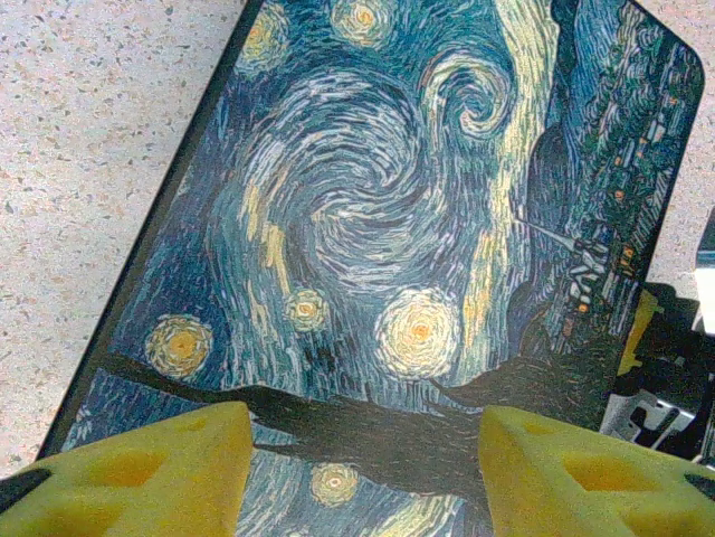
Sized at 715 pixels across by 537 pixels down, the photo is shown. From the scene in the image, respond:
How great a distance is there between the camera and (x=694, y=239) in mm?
310

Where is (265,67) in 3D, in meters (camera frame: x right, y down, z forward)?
(-0.027, -0.058, 0.125)

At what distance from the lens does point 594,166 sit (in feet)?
0.552

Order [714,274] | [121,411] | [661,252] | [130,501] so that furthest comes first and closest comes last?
[661,252] → [714,274] → [121,411] → [130,501]

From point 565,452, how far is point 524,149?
0.379ft

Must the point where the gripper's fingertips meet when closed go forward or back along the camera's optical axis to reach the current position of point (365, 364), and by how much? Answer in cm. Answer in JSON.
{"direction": "forward", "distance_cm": 4.8}

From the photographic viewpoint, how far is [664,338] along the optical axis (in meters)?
0.197

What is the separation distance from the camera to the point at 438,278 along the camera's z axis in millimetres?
149

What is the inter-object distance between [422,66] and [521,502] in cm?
12.4

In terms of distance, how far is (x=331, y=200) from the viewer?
0.430ft

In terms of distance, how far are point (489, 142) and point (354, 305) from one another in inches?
2.91

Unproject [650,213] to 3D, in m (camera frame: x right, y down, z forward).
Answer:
(0.121, -0.023, 0.178)

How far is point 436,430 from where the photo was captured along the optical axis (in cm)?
14.8

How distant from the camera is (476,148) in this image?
0.150 metres

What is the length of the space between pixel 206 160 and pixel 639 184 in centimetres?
16.6

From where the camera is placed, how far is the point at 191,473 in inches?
2.55

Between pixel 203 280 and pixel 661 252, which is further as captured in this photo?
pixel 661 252

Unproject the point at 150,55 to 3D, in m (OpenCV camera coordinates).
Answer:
(-0.093, -0.095, 0.192)

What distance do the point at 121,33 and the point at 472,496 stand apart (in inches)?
9.25

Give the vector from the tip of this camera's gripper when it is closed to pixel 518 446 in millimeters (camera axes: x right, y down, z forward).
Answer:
(25, -5, -22)

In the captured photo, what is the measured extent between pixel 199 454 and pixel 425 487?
0.102 metres

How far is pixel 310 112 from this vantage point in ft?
0.418

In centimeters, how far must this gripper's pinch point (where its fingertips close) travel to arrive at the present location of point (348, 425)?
4.8

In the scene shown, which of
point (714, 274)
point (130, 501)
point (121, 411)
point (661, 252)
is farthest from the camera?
point (661, 252)

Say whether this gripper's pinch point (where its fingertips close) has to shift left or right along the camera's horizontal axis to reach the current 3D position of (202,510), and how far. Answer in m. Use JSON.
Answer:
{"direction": "left", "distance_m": 0.026}

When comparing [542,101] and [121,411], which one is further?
[542,101]
